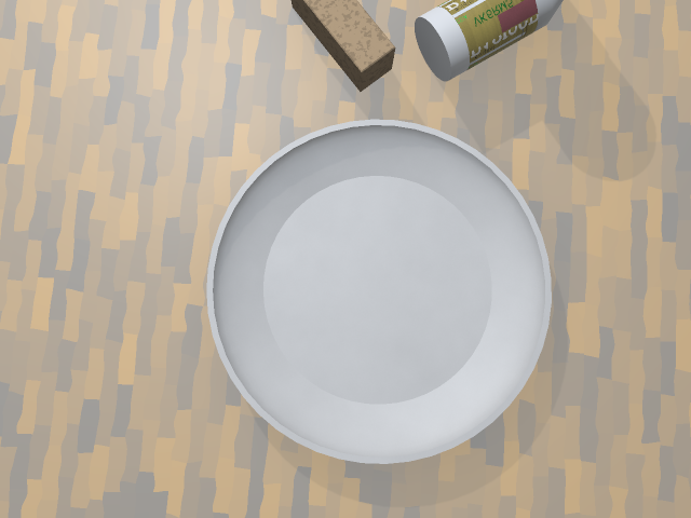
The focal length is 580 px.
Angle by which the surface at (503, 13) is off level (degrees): 24 degrees
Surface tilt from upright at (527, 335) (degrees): 55 degrees
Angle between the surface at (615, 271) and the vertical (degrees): 90 degrees
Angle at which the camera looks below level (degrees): 83 degrees
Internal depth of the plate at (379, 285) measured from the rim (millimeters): 18 millimetres
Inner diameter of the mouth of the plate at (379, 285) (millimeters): 227 millimetres
